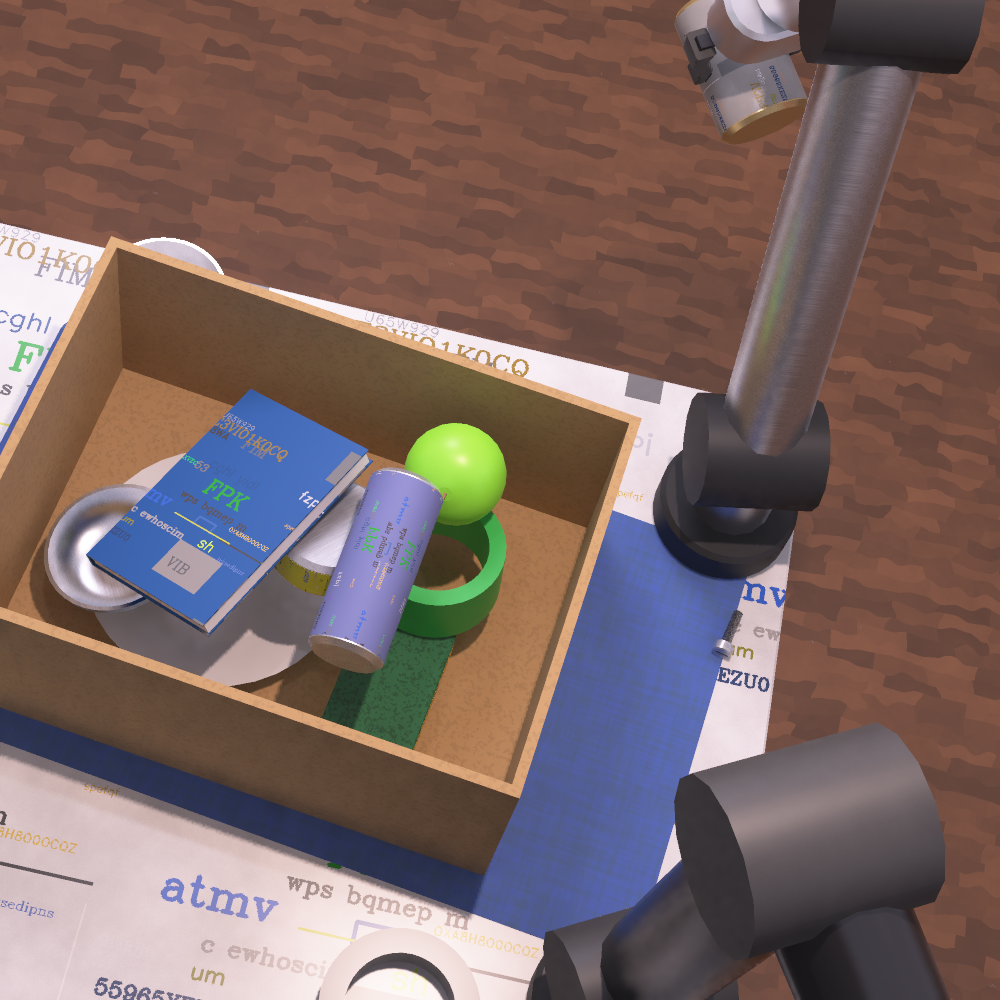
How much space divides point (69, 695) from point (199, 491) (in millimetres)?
166

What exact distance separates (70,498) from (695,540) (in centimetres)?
47.7

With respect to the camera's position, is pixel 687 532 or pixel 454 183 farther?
pixel 454 183

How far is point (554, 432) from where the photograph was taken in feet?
4.757

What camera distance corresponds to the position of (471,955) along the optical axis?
1392 mm

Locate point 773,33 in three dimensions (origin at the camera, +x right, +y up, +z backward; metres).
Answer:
(0.199, 0.339, -1.445)

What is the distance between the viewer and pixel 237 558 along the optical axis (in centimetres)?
134.9

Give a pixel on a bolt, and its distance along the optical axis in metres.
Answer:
(725, 644), 1.513 metres

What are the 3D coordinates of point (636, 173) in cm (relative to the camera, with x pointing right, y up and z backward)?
(18.5, 44.3, -270.0)

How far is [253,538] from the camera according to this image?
4.454ft

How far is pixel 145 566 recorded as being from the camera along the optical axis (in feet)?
4.468

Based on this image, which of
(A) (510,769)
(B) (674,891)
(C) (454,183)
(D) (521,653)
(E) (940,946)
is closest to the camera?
(B) (674,891)

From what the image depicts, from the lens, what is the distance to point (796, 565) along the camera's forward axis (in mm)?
2457

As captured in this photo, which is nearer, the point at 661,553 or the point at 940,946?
the point at 661,553

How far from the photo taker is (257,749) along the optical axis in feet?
4.391

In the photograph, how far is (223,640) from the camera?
146.5 centimetres

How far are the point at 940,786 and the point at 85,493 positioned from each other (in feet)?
4.044

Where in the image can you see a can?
[376,570]

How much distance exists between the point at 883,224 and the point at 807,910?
1.920 metres
